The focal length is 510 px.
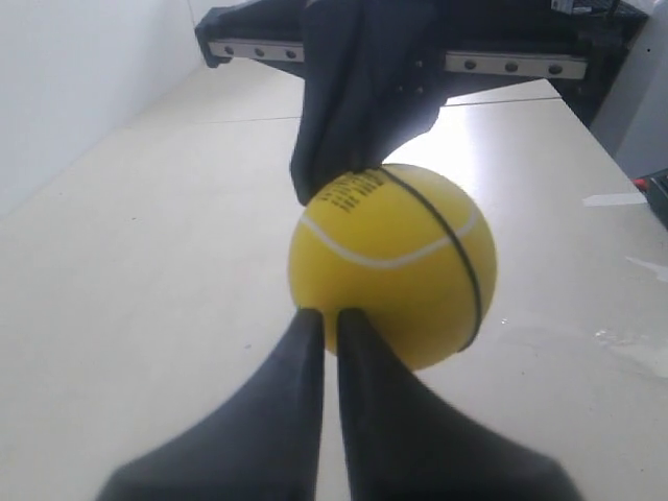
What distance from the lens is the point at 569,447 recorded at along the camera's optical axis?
28.6cm

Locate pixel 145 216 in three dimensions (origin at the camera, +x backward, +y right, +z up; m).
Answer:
(-0.582, -0.210, 0.012)

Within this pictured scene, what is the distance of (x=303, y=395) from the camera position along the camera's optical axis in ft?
0.255

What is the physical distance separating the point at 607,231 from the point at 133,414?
404 mm

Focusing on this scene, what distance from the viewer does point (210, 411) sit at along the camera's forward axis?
1.111ft

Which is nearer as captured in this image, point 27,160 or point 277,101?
point 27,160

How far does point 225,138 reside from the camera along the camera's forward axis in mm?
761

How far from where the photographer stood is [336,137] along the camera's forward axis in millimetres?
165

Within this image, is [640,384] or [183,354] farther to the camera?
[183,354]

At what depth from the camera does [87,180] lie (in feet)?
2.261

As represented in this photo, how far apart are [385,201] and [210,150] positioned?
625 millimetres

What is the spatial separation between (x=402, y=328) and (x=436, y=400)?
56 millimetres

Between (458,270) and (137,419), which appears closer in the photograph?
(458,270)

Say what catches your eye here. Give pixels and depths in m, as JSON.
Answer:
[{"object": "ball", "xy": [392, 266], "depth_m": 0.130}]

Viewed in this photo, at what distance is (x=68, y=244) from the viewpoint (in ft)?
1.798

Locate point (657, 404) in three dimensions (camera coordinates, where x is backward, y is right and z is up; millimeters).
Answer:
(-301, 189, -103)

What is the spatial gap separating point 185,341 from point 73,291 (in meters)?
0.148

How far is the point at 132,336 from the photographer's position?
41.1 centimetres
